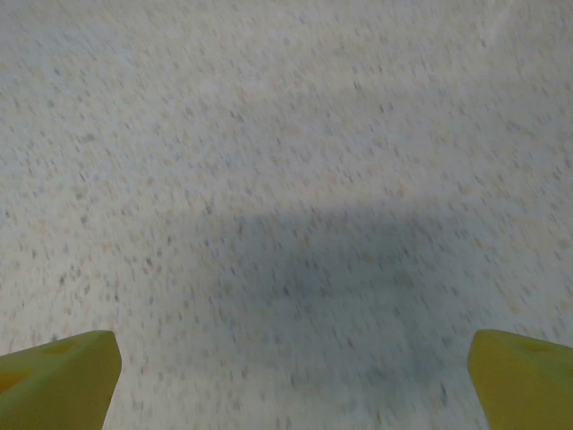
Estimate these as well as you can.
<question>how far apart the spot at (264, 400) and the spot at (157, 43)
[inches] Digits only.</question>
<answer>10.4</answer>
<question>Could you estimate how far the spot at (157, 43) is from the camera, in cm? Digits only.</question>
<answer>27.1</answer>
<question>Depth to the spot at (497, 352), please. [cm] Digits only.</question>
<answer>8.2</answer>
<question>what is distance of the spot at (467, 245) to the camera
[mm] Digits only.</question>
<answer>191</answer>
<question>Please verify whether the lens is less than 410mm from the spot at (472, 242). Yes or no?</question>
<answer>yes</answer>
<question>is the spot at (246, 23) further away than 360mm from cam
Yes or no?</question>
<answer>no</answer>
